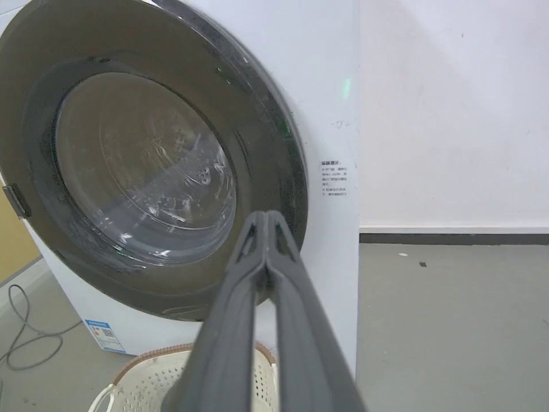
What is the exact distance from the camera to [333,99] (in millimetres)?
299

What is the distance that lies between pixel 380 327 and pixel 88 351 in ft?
2.502

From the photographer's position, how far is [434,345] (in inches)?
24.92

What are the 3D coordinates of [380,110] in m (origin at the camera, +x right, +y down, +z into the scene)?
(0.287, -0.260, 0.769)

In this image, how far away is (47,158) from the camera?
1.355 feet

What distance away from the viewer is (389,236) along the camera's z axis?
37.00 inches

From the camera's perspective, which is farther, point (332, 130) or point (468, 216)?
point (468, 216)

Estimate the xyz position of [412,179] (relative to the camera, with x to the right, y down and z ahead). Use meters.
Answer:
(0.406, -0.077, 0.840)

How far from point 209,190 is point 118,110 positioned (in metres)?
0.173

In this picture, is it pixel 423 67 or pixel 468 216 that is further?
pixel 468 216

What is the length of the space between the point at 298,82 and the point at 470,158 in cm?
71.0

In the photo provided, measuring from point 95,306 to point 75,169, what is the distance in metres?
0.318

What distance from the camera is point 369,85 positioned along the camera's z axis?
74.5cm

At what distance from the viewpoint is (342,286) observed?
422 mm

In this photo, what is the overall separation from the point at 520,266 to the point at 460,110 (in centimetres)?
47.8

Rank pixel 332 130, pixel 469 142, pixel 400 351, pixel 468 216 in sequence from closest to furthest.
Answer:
pixel 332 130 → pixel 400 351 → pixel 469 142 → pixel 468 216

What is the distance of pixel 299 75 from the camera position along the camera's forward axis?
0.294 m

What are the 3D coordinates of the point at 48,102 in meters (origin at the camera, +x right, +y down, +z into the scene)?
(-0.309, -0.142, 0.358)

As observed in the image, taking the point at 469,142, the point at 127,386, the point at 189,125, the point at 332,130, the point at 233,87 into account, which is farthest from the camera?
the point at 469,142

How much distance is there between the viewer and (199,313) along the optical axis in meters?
0.469

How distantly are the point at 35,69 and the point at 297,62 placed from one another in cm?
32.0

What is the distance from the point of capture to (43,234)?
0.455 meters

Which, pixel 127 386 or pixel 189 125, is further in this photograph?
pixel 127 386
